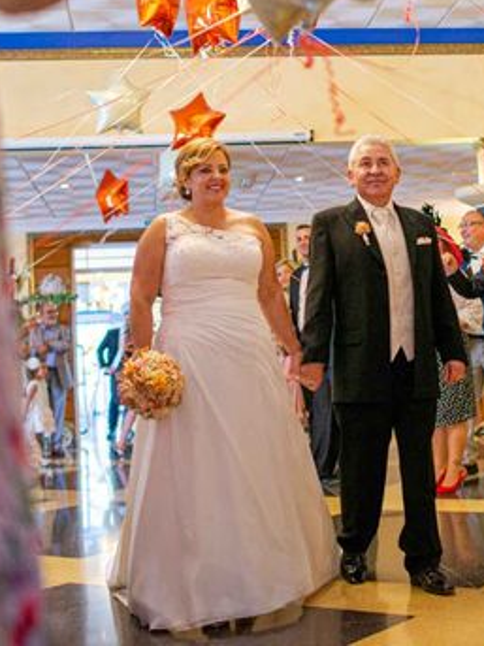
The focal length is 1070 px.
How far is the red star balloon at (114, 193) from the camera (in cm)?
637.5
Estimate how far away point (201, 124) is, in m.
5.348
